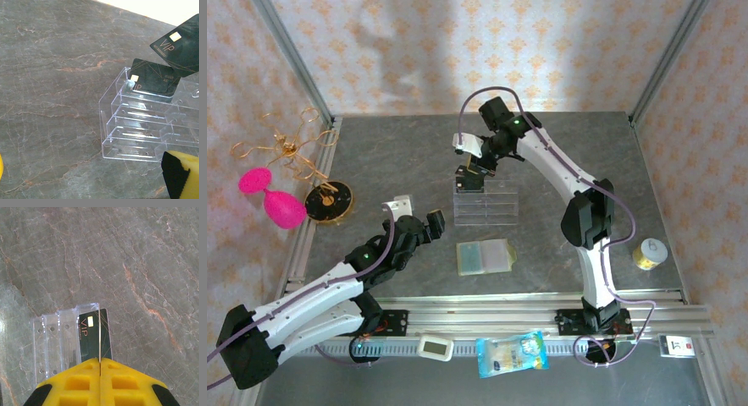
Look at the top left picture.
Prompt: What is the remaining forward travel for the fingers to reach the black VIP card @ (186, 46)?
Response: Roughly 5.0 inches.

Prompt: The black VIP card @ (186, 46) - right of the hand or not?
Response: yes

